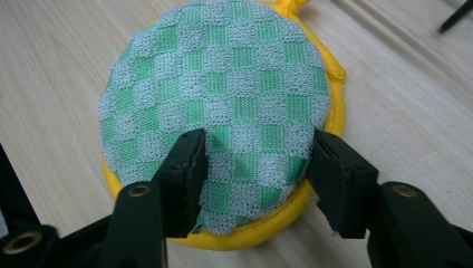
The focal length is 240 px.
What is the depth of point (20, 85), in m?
0.165
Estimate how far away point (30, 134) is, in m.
0.155
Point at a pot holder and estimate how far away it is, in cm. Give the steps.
Position in the image: (227, 69)
Endpoints: (100, 125), (343, 125)
Apparent size = 343 - 100 = 243 px
Physical size: about 10.7 cm
Distance = focal length * physical size / apparent size = 240 * 10.7 / 243 = 10.6 cm
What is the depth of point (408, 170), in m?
0.111
